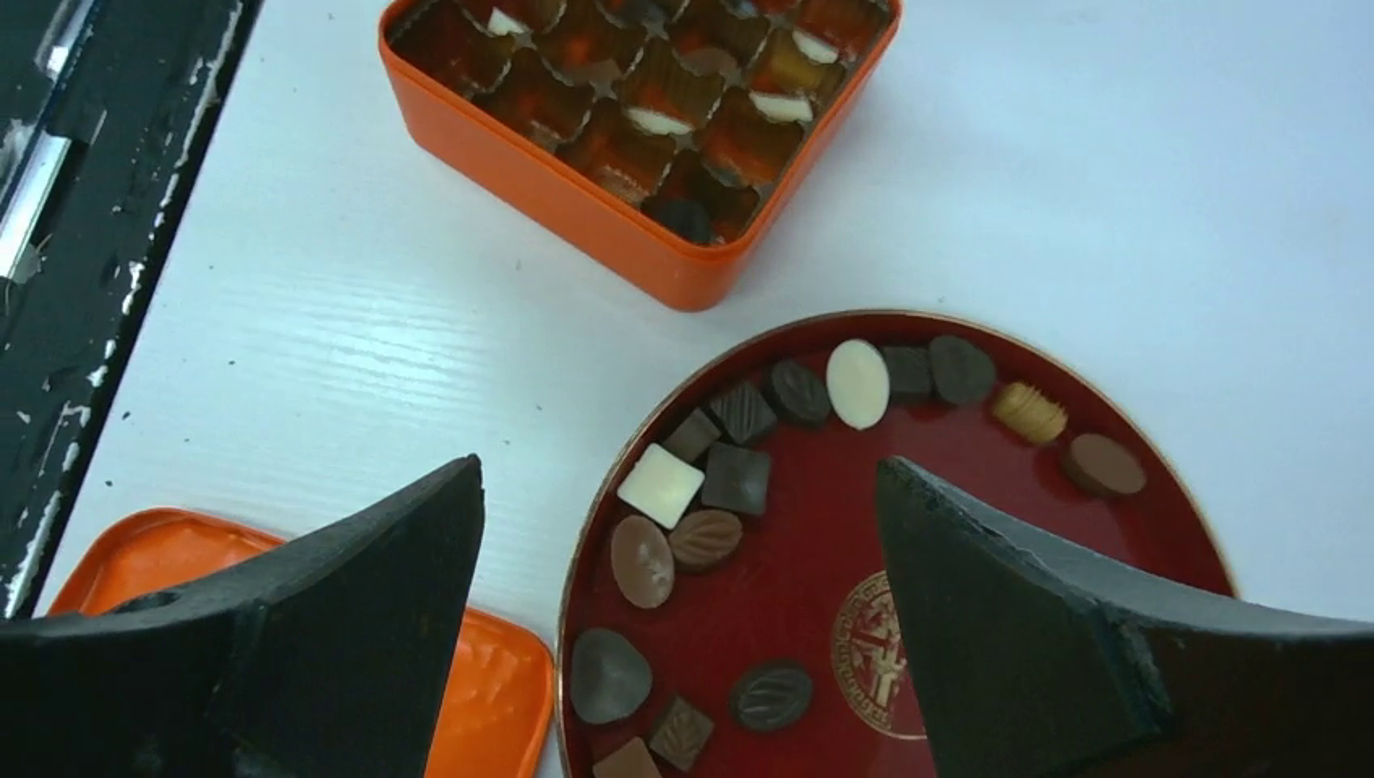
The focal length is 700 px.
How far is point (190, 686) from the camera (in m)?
0.061
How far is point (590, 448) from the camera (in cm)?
31.2
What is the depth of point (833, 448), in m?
0.324
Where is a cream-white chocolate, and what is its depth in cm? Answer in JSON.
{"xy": [660, 485], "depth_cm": 29.2}
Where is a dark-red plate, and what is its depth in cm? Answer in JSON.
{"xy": [794, 603], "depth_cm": 30.1}
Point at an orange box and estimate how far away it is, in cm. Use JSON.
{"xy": [642, 114], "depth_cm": 33.0}
